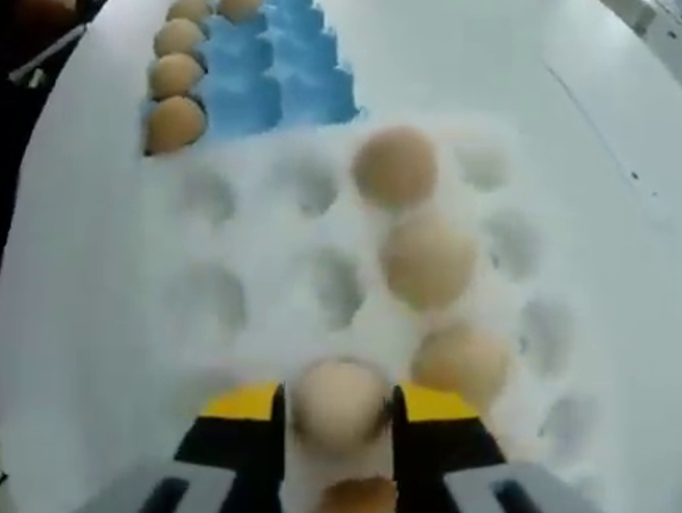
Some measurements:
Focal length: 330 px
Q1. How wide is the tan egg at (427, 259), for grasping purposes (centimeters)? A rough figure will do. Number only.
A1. 4

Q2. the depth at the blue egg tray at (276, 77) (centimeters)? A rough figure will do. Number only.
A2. 19

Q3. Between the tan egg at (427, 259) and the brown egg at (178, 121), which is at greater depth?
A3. brown egg

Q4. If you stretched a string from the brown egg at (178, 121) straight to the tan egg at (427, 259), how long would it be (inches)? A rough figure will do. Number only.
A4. 6

